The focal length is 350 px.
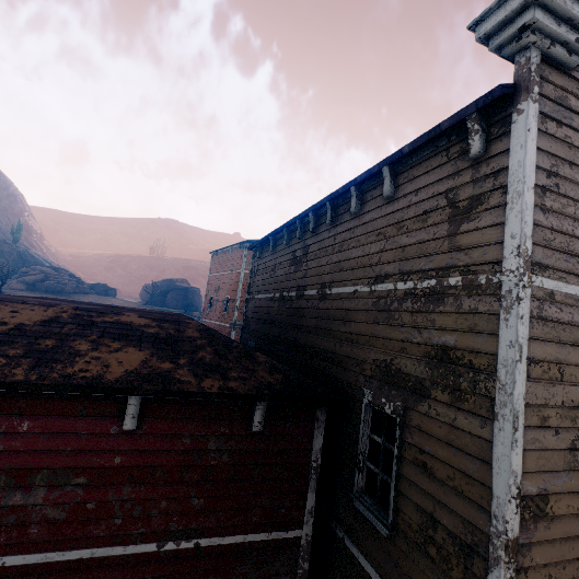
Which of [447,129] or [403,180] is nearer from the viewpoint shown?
[447,129]

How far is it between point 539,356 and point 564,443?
0.97 meters

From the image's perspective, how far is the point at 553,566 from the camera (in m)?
3.50

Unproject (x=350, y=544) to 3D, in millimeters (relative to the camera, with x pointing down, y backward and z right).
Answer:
(3884, -5477, 949)

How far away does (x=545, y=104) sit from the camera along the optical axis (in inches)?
149

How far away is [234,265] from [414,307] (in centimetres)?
2260

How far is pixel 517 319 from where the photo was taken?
3428 mm

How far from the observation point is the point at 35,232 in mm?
77441

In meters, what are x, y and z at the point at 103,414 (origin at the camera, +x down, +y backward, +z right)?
(1.65, -4.79, -2.46)

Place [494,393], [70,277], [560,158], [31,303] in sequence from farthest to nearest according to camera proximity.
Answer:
[70,277] > [31,303] > [560,158] > [494,393]

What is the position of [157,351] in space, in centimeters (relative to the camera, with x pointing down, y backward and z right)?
(98, -569, -210)

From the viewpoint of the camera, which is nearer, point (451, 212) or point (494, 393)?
point (494, 393)

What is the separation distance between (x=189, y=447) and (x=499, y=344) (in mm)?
4261

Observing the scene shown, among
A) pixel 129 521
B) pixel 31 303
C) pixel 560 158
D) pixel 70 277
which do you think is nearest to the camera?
pixel 560 158

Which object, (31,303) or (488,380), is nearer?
(488,380)

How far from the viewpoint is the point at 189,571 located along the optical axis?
5.09 m

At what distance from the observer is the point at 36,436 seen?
4.55 m

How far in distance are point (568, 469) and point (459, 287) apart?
214 cm

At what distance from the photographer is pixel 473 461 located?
12.2 ft

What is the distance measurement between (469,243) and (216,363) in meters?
4.13

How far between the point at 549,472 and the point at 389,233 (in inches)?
145

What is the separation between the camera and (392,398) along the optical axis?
199 inches

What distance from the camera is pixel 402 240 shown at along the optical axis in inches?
212
